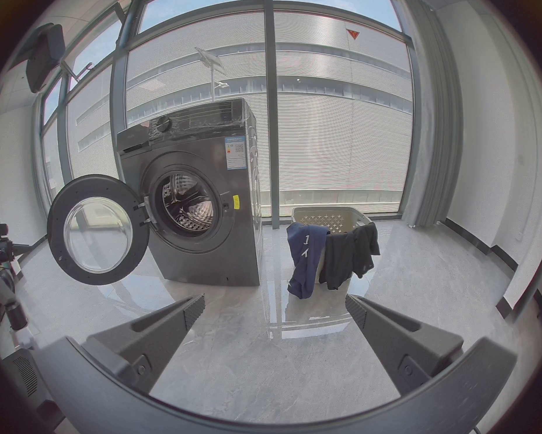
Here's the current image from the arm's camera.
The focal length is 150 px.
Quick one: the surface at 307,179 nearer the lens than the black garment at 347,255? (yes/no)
No.
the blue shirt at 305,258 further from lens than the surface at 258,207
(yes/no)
No.
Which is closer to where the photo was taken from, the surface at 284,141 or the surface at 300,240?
The surface at 300,240 is closer to the camera.
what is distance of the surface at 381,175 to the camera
It's about 1313 mm away.
